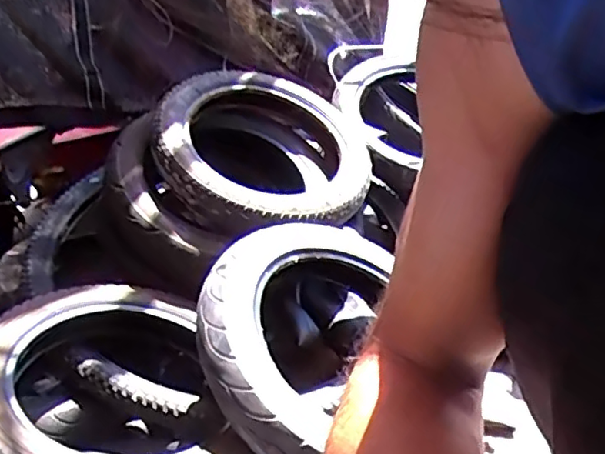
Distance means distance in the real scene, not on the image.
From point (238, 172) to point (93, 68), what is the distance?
35.3 centimetres

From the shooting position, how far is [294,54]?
1.42 m

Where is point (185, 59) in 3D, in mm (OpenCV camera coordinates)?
(-239, -343, 1262)

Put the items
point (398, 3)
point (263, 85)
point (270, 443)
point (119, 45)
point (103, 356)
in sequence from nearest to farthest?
point (270, 443)
point (103, 356)
point (263, 85)
point (119, 45)
point (398, 3)

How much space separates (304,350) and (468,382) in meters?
0.57

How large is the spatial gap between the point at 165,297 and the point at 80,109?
0.49 m

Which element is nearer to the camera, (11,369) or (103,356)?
(11,369)

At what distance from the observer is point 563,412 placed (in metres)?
0.27

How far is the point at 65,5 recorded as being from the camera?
3.583 ft

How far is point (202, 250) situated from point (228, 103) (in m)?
0.32

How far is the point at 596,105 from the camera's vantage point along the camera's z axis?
0.820 feet

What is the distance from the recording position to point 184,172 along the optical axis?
879mm

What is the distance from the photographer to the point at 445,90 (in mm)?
300

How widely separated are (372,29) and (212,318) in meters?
1.20

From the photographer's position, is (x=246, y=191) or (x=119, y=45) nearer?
(x=246, y=191)

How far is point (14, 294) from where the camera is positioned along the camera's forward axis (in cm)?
95.5

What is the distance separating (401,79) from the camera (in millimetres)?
1304

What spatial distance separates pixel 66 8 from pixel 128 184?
0.40 metres

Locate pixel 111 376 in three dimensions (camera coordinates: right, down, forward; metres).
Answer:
(-0.248, 0.195, 0.803)

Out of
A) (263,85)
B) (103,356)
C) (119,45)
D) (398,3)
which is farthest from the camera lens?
(398,3)

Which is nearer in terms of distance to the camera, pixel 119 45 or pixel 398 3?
pixel 119 45

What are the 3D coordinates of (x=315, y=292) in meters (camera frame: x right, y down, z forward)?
(0.023, 0.113, 1.061)

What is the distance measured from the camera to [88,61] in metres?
1.16
